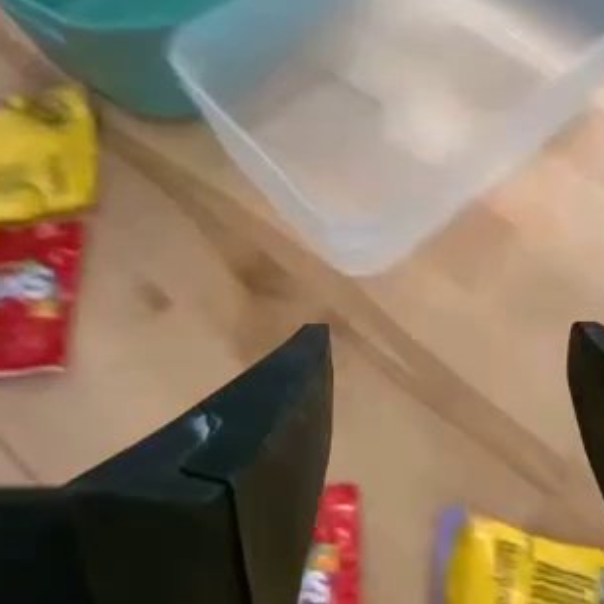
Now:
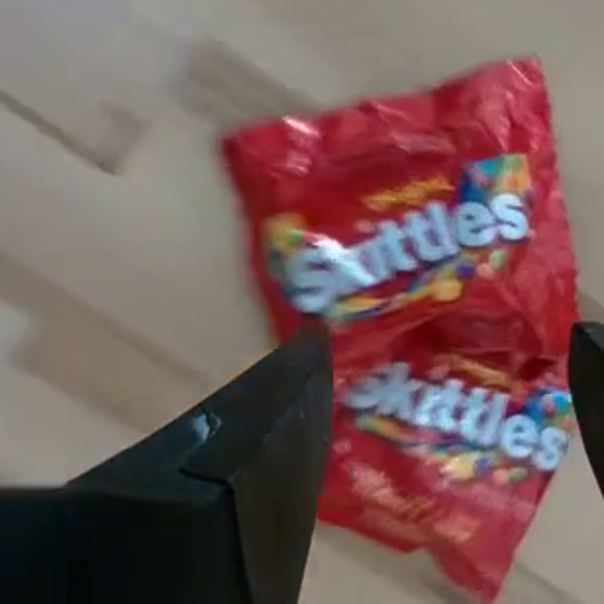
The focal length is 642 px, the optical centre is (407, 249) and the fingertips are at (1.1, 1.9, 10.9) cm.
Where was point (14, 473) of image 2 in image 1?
out of view
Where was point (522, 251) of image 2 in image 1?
out of view
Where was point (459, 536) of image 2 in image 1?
out of view
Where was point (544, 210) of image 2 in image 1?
[342, 586]
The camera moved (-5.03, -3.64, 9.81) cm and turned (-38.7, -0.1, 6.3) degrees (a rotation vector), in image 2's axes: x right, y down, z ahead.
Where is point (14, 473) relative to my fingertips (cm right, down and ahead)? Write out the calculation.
In image 1: out of view, so can't triangulate
Depth ≈ 17.2 cm
Right of the camera ≈ -10.7 cm
Down from the camera ≈ 6.1 cm
From the fingertips = (right, down, depth) - fingertips = (-10.7, 6.1, 17.2) - (1.1, 1.9, 10.9) = (-11.8, 4.2, 6.3) cm
If I closed now, would that point be between the fingertips? no
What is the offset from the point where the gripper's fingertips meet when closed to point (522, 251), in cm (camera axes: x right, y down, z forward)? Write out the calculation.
In image 1: out of view, so can't triangulate
Depth ≈ 15.0 cm
Right of the camera = (x - centre x) * depth / focal length = (522 - 407) * 15.0 / 642 = 2.7 cm
Down from the camera = (y - centre y) * depth / focal length = (251 - 249) * 15.0 / 642 = 0.0 cm
From the fingertips = (right, down, depth) - fingertips = (2.7, 0.0, 15.0) - (1.1, 1.9, 10.9) = (1.6, -1.9, 4.1) cm
If I closed now, would that point be between the fingertips? no
